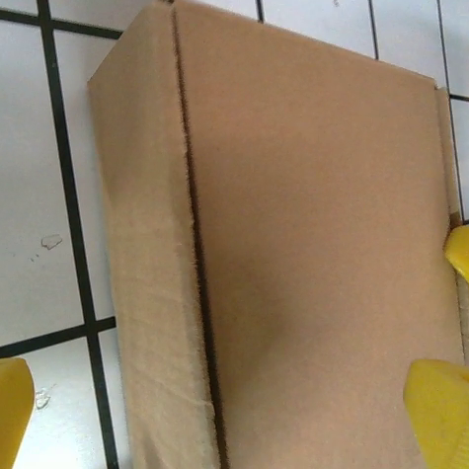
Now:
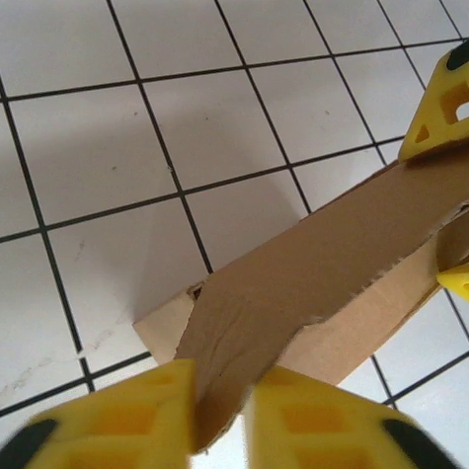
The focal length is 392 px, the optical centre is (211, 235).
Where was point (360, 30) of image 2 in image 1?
out of view
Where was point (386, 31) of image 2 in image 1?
out of view
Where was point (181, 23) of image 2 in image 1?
out of view
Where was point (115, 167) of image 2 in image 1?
out of view
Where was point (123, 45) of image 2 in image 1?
out of view
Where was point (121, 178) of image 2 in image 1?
out of view
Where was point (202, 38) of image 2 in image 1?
out of view
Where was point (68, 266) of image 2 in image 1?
out of view
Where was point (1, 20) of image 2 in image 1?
out of view
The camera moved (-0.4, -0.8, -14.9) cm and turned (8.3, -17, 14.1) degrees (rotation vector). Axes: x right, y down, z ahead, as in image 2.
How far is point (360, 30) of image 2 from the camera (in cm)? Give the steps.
Match in image 1: out of view, so can't triangulate
Depth ≈ 40.8 cm
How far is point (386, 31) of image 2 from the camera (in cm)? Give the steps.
Match in image 1: out of view, so can't triangulate
Depth ≈ 42.1 cm
